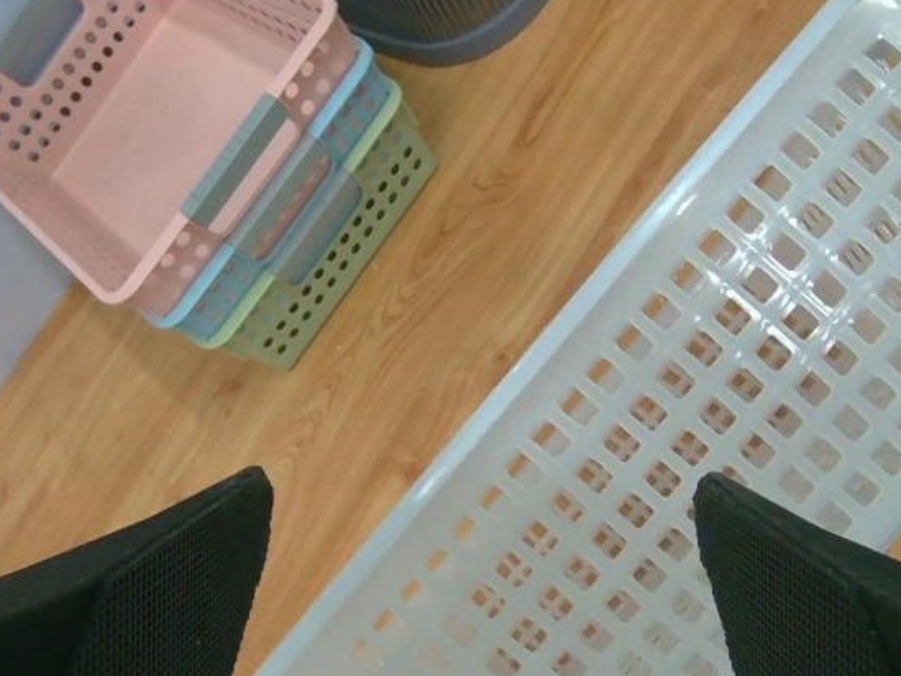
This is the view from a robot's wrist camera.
Prompt: Does the white basket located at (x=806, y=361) lie on the left-hand or right-hand side of the gripper?
Response: right

Prompt: How far off is the white basket from whoever took this picture?
Response: 18.4 cm

